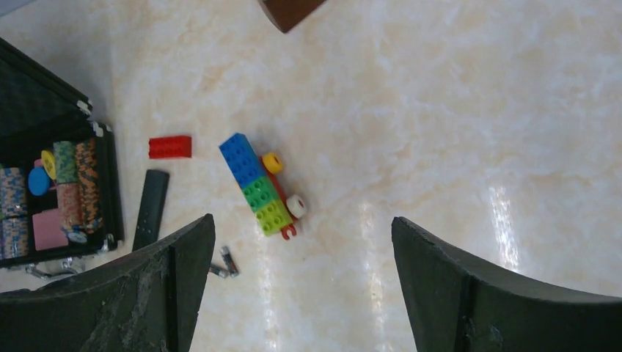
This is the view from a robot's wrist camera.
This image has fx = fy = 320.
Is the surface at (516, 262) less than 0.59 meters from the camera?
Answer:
Yes.
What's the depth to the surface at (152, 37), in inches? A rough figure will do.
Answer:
20 inches.
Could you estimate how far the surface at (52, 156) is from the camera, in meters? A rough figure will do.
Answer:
0.52 meters.
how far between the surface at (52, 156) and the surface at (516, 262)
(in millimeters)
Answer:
676 millimeters.
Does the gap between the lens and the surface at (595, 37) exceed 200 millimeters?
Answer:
Yes.
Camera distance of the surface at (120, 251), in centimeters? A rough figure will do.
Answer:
51 centimeters.
